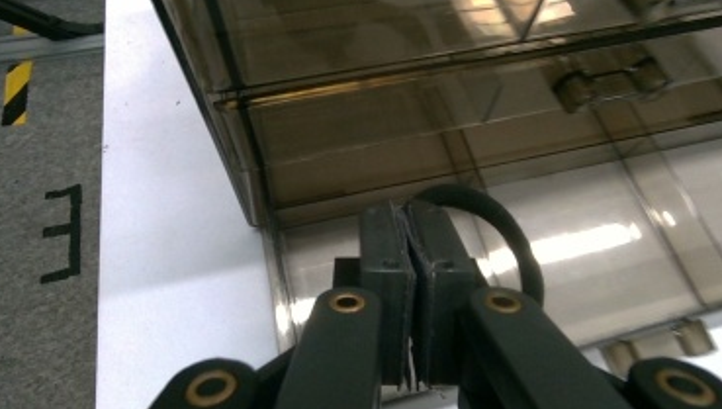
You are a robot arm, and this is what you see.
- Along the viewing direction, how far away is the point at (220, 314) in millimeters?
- 150 millimetres
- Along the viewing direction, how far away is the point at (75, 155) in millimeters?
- 868 millimetres
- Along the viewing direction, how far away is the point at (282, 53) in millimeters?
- 97 millimetres
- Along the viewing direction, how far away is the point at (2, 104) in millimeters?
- 919 millimetres
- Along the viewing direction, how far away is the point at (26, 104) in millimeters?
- 922 millimetres
